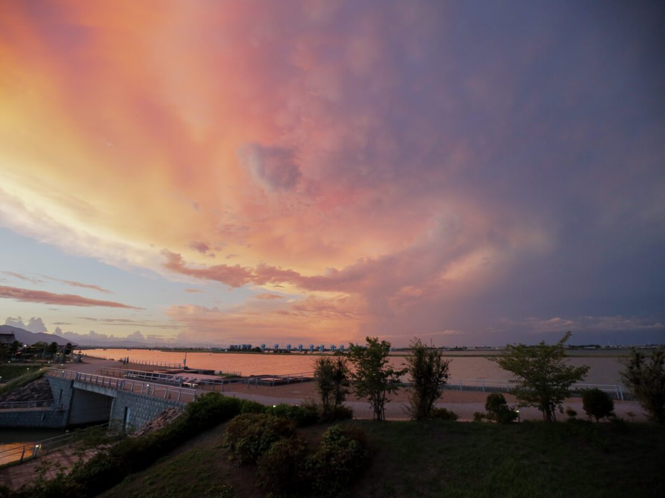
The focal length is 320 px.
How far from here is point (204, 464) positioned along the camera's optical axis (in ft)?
45.6

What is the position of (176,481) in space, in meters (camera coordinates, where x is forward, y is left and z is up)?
(13.08, 6.48, -9.67)

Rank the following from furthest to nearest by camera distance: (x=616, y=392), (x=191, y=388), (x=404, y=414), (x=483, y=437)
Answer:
(x=191, y=388)
(x=616, y=392)
(x=404, y=414)
(x=483, y=437)

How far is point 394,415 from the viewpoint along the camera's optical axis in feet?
59.1

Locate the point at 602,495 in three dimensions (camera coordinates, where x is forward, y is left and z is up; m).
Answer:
(8.55, -6.97, -6.42)

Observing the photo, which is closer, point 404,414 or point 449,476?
point 449,476

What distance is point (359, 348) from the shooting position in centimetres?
1652

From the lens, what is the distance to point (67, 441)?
29.1m

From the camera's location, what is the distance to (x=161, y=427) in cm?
1974

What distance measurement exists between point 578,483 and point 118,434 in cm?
1939

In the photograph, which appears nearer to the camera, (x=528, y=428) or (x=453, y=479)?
(x=453, y=479)

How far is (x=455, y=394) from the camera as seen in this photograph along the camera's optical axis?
25.8m

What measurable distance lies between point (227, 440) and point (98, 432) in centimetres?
685

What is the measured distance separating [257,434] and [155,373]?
26.8 m

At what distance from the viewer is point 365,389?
52.2 feet

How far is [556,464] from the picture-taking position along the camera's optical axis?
33.5 ft

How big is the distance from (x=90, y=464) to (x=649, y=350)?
26.6m

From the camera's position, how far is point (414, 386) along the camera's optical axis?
15.1 metres

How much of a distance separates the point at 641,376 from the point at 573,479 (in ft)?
22.9

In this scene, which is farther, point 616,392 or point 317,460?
point 616,392

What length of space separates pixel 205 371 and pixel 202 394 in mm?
31885

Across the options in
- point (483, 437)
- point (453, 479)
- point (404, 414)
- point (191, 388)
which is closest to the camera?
point (453, 479)

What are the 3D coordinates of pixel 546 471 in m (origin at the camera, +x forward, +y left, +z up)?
(9.91, -6.41, -6.76)
